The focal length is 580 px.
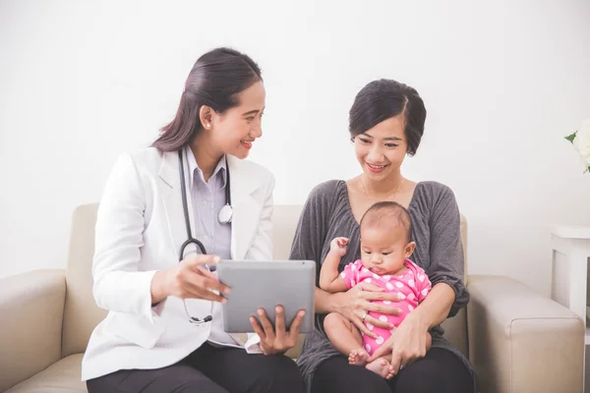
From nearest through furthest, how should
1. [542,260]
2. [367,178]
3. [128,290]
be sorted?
1. [128,290]
2. [367,178]
3. [542,260]

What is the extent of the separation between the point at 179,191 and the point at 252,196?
236mm

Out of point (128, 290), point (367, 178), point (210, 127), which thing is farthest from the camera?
point (367, 178)

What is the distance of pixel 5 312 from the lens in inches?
69.7

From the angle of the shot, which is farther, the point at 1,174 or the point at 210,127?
the point at 1,174

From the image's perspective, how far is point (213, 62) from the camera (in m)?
1.57

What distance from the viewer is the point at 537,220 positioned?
2363mm

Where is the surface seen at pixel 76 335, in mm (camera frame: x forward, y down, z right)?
(2061, 494, -777)

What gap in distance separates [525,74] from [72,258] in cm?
190

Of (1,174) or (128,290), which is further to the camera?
(1,174)

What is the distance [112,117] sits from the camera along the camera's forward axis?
8.09 feet

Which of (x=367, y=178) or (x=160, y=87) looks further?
(x=160, y=87)

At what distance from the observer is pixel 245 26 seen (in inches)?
95.5

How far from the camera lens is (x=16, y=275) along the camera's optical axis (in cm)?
212

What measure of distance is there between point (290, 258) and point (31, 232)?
1.30 meters

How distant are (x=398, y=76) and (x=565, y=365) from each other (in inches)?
50.8

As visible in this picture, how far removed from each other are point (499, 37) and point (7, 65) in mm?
2073

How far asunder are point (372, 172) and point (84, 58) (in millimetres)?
1423

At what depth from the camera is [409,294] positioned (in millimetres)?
1636

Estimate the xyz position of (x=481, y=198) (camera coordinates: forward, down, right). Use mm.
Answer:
(2371, 10, 762)

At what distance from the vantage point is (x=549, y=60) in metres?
2.34

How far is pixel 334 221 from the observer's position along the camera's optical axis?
1.84m

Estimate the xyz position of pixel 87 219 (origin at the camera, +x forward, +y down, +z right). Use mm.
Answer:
(2143, 85, -768)
